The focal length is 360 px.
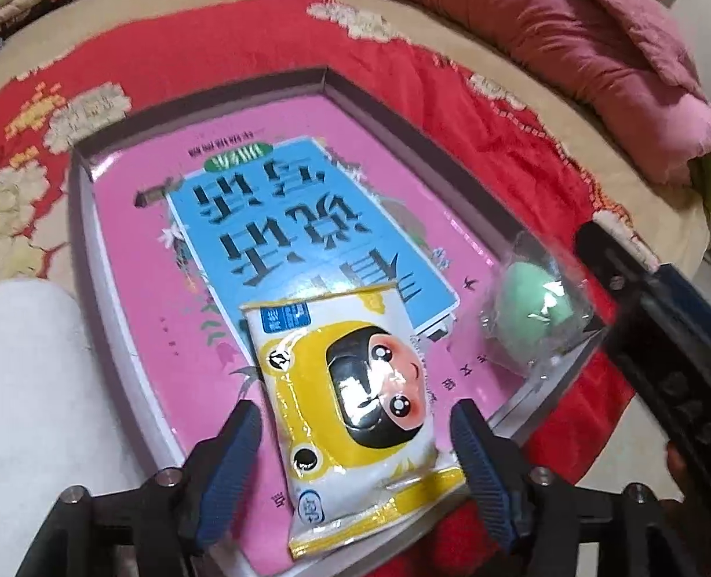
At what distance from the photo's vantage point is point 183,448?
0.13 meters

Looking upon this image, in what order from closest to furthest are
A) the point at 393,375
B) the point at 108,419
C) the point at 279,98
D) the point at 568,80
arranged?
the point at 108,419, the point at 393,375, the point at 279,98, the point at 568,80

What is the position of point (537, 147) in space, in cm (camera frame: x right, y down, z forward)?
(18.8, -15.1, 31.6)

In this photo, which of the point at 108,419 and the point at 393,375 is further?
the point at 393,375

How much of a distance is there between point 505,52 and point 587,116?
0.21m

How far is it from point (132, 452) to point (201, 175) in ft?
0.59

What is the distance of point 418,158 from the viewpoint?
243mm

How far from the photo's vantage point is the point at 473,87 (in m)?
0.35

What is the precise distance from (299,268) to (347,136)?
0.433 feet

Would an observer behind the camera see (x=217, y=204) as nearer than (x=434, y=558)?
No

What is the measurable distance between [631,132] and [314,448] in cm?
54.0

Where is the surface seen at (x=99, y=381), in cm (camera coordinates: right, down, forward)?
(-10.0, 3.4, 10.9)

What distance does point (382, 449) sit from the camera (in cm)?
12.3

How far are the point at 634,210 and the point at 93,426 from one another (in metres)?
0.47

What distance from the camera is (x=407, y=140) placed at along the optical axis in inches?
9.58

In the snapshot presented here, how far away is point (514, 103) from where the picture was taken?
342 mm

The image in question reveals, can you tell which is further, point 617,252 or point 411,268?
point 411,268

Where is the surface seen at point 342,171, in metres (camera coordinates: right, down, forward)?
(-0.009, -0.081, 0.236)

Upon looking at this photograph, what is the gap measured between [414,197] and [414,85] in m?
0.18

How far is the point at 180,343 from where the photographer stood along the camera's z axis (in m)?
0.15

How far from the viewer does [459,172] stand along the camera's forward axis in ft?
0.72

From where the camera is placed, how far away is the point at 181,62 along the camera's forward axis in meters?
0.33

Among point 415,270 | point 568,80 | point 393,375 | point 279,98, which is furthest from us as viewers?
point 568,80
